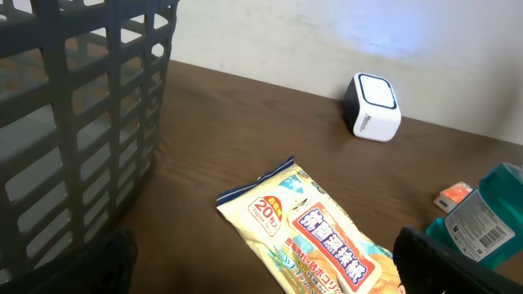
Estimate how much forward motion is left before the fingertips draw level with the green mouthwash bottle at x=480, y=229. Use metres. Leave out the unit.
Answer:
0.135
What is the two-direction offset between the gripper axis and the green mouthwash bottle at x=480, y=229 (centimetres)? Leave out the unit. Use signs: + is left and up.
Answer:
(-22.3, -12.2)
